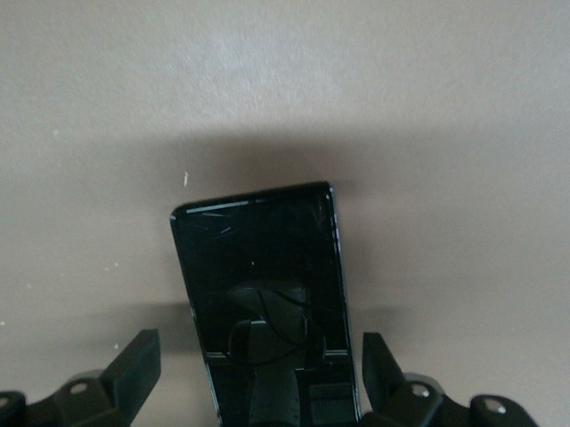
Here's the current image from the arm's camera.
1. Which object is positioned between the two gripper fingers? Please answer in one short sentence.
A black phone is between the two gripper fingers.
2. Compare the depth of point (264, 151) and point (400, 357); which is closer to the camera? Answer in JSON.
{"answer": "point (264, 151)"}
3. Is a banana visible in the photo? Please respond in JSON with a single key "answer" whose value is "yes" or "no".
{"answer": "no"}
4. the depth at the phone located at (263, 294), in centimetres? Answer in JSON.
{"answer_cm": 14.3}
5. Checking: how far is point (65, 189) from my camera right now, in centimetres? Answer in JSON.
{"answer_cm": 14.8}
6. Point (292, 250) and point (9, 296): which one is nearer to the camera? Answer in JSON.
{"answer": "point (292, 250)"}
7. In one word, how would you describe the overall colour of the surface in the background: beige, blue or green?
Beige
